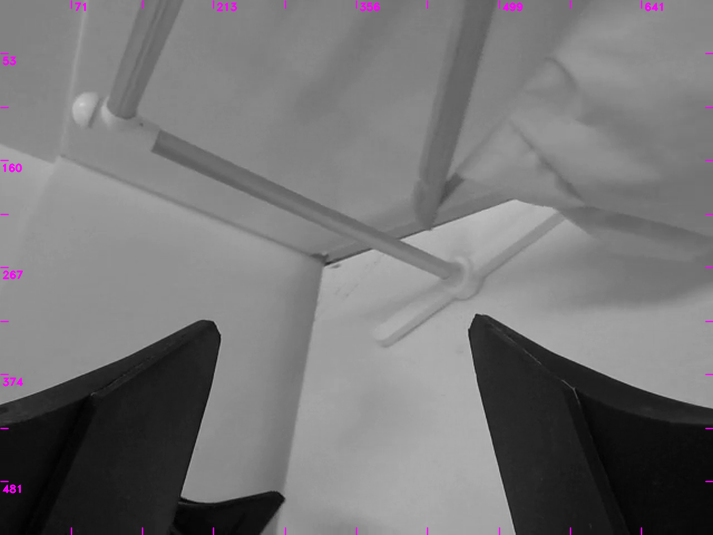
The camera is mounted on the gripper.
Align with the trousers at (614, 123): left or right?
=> Right
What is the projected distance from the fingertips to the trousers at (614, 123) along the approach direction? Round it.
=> 17 centimeters
